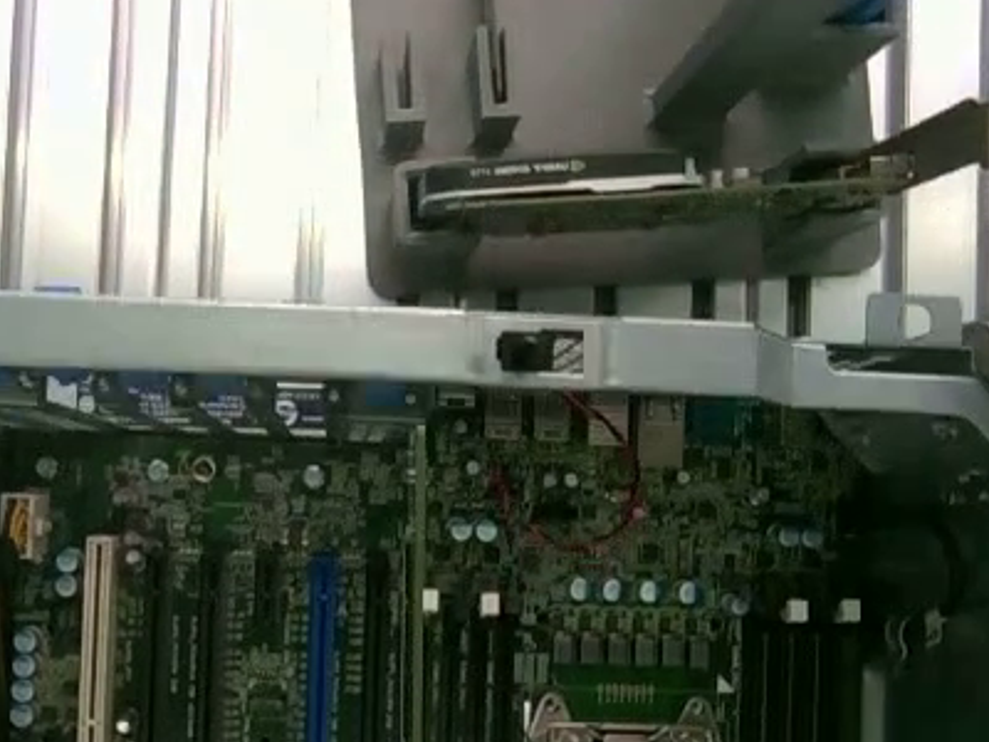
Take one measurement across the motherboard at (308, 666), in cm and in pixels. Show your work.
True size ≈ 27.3 cm
Opposite edges: (9, 672), (740, 658)
Size in the image = √((740 - 9)² + (672 - 658)²) = 731 px
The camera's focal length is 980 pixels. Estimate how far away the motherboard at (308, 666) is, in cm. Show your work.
Depth = focal length × true size / size in the image = 980 × 27.3 / 731 = 36.6 cm
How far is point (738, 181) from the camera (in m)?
0.311
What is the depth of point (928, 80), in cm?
40.1
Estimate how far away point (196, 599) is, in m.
0.365
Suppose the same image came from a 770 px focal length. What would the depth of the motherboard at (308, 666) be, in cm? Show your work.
Depth = focal length × true size / size in the image = 770 × 27.3 / 731 = 28.8 cm
